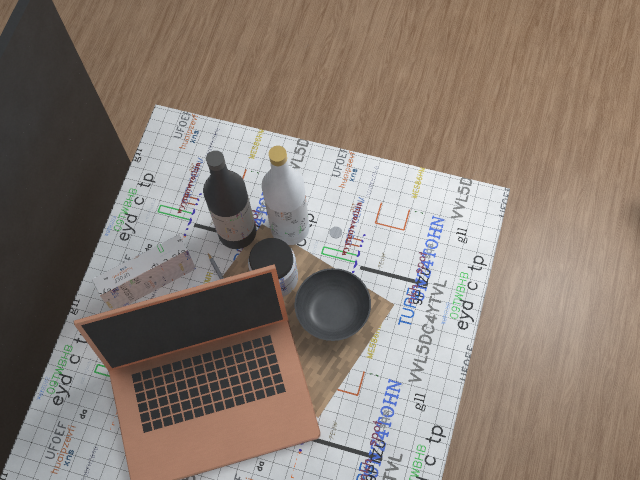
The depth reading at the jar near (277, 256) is 1.65 m.
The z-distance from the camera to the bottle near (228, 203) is 1.60 m.
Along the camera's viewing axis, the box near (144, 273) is 1.66 m out.
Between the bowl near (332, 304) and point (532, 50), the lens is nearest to the bowl near (332, 304).
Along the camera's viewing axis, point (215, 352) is 1.68 m out.
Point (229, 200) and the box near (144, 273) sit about 0.22 m from each other.
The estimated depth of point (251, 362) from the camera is 1.67 m.
